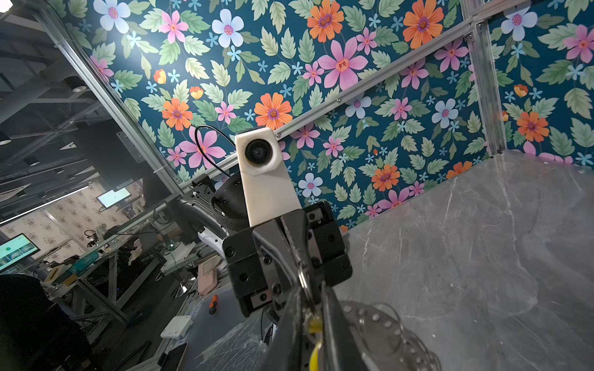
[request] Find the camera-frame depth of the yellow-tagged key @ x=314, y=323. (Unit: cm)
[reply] approximately 7.1 cm
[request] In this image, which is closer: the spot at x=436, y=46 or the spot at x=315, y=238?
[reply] the spot at x=315, y=238
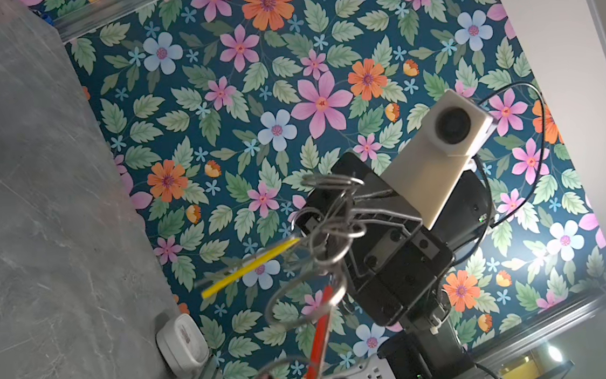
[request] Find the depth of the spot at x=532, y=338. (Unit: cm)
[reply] approximately 81.8 cm
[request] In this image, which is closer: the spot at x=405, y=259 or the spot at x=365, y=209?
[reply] the spot at x=365, y=209
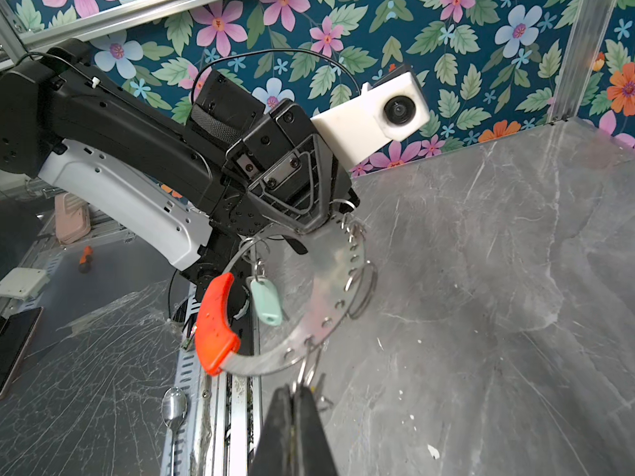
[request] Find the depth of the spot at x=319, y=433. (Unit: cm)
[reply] approximately 7.7 cm
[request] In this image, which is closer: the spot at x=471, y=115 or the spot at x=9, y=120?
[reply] the spot at x=9, y=120
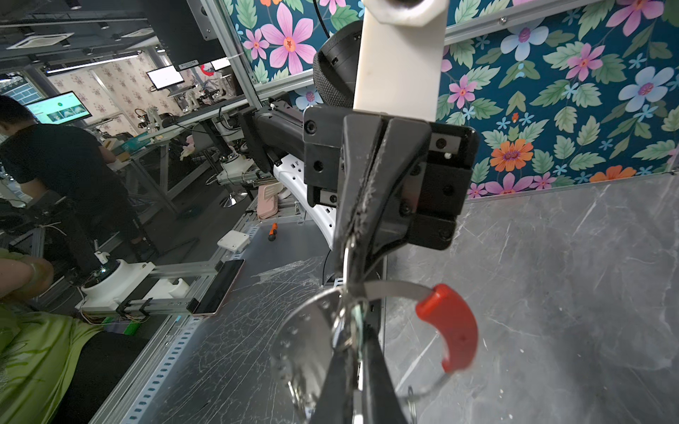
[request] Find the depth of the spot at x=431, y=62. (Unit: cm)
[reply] approximately 12.1 cm
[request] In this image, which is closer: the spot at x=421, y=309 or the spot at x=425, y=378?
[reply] the spot at x=421, y=309
